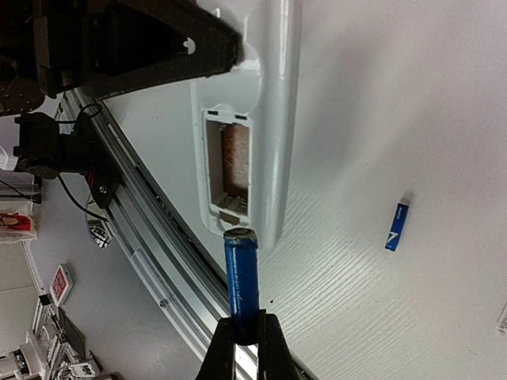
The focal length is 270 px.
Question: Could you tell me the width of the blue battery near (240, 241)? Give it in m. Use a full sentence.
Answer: The breadth of the blue battery near (240, 241) is about 0.010 metres.

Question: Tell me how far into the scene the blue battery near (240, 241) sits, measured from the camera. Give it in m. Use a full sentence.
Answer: The image puts the blue battery near (240, 241) at a depth of 0.087 metres.

